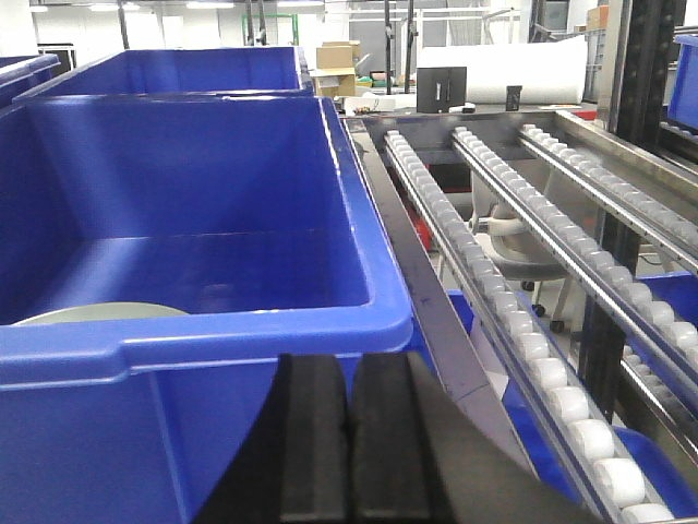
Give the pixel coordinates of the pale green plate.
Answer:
[97,313]

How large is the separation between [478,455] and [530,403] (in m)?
0.40

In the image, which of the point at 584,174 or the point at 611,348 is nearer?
the point at 584,174

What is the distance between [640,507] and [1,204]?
0.57m

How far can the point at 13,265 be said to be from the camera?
1.716 feet

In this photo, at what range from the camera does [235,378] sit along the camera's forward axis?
8.65 inches

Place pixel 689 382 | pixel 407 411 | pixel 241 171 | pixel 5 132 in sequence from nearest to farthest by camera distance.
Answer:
1. pixel 407 411
2. pixel 689 382
3. pixel 5 132
4. pixel 241 171

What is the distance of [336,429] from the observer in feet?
0.28

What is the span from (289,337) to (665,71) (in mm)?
939

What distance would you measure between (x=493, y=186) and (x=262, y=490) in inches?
32.47

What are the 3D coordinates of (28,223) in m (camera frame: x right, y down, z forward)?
(-0.328, -0.022, 0.557)

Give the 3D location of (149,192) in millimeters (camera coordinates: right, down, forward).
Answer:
(-232, -61, 632)

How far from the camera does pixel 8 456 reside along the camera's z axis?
0.22 m

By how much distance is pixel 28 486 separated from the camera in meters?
0.23

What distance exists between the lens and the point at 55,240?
602 mm

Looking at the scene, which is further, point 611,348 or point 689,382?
point 611,348

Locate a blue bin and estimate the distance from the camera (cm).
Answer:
(218,326), 20.6 cm

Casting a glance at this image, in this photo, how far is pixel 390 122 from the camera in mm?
1067

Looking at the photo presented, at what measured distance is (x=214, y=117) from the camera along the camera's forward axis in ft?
1.99
